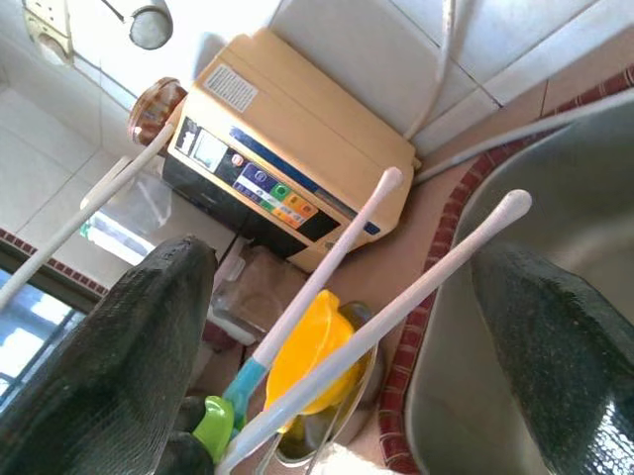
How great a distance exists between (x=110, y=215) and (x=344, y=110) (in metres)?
0.374

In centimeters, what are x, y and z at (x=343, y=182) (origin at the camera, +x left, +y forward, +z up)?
(-2.9, 45.1, 5.5)

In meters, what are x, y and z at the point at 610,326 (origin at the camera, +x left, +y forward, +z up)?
(-0.047, 0.063, -0.015)

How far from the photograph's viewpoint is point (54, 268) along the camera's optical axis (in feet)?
2.857

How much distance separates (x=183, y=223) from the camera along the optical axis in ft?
1.985

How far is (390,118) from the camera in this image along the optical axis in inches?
21.16

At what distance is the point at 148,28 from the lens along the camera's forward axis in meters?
0.562

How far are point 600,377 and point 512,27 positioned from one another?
1.388ft

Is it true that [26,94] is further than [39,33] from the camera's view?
Yes

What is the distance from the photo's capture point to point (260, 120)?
42.6 cm

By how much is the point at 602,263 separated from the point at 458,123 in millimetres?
227

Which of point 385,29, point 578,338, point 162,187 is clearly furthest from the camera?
point 162,187

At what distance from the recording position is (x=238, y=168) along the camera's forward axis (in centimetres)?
48.1

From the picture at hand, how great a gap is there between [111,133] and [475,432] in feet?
2.993

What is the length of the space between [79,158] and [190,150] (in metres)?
0.612

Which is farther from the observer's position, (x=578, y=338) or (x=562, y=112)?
(x=562, y=112)

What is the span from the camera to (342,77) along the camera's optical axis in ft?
1.715

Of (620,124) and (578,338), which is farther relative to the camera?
(620,124)

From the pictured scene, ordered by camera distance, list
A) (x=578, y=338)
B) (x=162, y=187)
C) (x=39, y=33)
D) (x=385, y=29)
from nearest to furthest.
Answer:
(x=578, y=338), (x=385, y=29), (x=162, y=187), (x=39, y=33)

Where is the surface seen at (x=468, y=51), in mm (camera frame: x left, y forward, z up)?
(-162, 424, 193)

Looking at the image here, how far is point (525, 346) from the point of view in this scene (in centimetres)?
7.7

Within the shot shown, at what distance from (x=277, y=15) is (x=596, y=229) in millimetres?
443

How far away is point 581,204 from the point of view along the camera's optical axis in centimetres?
39.5
